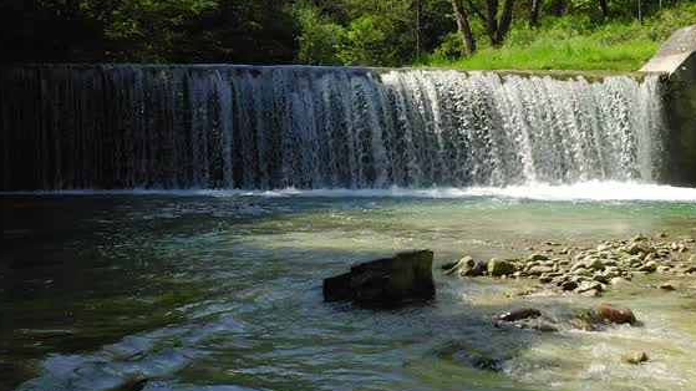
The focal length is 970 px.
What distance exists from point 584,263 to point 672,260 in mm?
1092

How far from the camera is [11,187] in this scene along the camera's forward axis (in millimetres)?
19881

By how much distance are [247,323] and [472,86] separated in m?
14.1

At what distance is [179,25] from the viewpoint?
121 feet

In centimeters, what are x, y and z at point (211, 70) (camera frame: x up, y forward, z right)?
(249, 2003, -274)

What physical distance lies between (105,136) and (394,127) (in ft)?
19.1

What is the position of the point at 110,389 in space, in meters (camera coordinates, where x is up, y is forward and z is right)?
(-1.05, 5.25, -1.28)

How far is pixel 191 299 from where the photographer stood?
26.4 feet

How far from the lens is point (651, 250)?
10171mm

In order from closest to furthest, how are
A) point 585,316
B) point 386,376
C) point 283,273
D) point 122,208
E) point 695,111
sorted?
point 386,376 < point 585,316 < point 283,273 < point 122,208 < point 695,111

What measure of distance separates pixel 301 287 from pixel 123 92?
1226 centimetres

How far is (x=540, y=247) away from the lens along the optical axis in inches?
430

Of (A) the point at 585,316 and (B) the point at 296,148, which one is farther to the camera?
(B) the point at 296,148

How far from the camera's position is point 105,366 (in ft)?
18.8

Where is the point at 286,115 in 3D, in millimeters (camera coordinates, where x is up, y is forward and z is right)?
(1607, 20087, -1228)

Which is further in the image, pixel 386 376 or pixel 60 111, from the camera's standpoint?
pixel 60 111

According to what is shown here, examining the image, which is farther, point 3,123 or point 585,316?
point 3,123

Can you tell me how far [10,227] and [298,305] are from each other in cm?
696

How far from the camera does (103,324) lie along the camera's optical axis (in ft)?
22.9

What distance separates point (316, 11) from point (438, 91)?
1175 inches

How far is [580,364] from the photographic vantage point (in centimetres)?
561

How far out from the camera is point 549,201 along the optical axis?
16.9 m

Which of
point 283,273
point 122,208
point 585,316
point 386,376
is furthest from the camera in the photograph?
point 122,208
